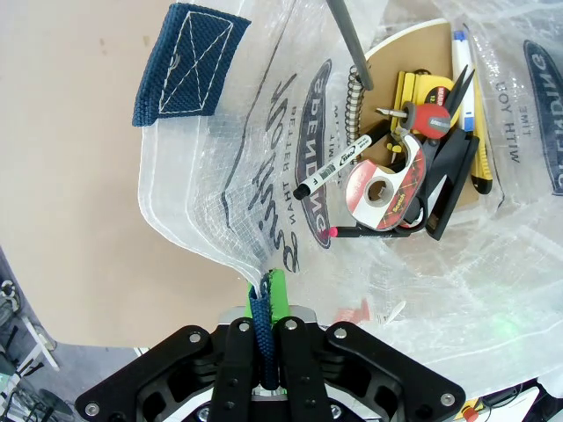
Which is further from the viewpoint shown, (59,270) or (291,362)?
(59,270)

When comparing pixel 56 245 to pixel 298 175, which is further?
pixel 56 245

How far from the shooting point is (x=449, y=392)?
0.07 meters

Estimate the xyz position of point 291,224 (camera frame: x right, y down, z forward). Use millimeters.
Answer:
(11, 4, 209)

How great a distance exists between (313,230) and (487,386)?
0.561 feet

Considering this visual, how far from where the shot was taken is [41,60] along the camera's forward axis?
283 mm

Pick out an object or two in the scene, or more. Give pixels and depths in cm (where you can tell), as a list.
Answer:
- tape roll (378, 189): 27.7 cm
- spiral notebook (356, 97): 24.1 cm
- black marker (339, 167)

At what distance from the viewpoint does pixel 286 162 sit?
19.9cm

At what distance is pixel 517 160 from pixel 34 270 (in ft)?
2.18

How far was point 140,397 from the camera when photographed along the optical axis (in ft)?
0.25

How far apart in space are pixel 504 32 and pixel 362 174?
0.847ft

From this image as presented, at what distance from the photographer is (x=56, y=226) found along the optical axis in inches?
13.93

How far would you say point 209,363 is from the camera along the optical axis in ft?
0.33

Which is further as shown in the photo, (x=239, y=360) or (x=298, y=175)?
(x=298, y=175)

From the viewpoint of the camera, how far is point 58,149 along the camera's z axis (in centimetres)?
32.2

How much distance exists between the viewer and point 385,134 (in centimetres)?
29.4

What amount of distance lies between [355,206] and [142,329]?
0.33 metres

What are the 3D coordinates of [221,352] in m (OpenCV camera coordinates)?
(-0.018, 0.046, 0.103)
